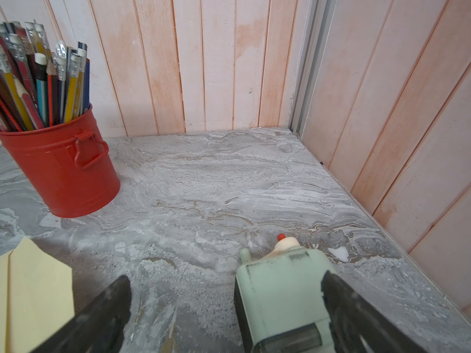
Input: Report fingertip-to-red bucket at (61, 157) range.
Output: 234 millimeters
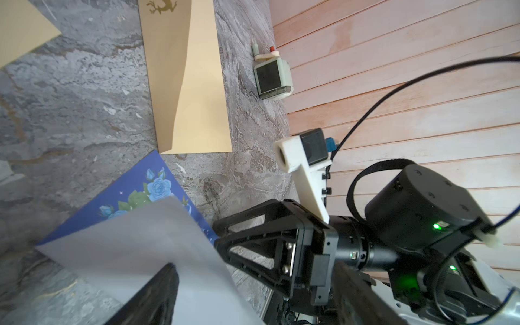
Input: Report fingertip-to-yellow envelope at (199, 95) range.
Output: 175 millimeters
